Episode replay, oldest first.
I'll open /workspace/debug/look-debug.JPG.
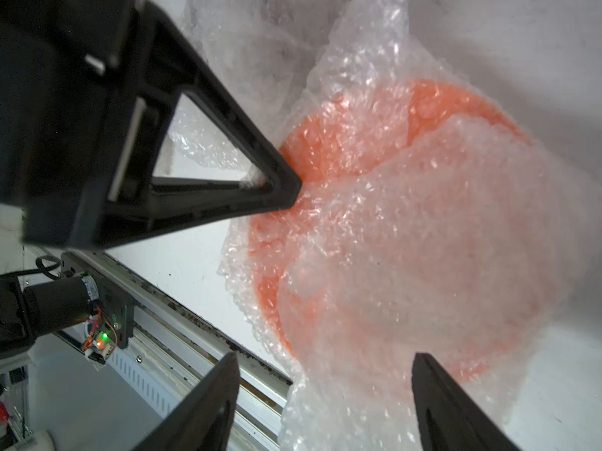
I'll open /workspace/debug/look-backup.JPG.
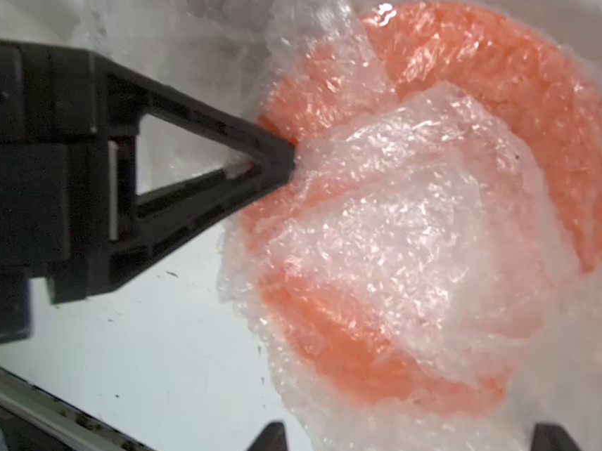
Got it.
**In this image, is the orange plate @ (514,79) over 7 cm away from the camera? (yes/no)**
Yes

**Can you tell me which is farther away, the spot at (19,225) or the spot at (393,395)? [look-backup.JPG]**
The spot at (393,395)

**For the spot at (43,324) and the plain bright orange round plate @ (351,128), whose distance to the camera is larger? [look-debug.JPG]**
The spot at (43,324)

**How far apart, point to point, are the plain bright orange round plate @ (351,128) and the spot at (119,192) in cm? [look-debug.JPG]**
9.0 cm

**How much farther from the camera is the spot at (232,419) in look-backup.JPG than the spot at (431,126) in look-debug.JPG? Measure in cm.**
19.0 cm

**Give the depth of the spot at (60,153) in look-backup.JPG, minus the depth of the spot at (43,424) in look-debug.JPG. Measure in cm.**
-45.0 cm

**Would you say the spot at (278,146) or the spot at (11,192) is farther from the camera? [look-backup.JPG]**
The spot at (278,146)

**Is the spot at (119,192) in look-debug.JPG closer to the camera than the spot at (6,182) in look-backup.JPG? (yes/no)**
Yes

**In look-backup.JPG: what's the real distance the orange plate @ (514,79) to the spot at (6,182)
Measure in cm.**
14.6 cm

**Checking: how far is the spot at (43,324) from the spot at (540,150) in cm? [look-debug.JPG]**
52.2 cm

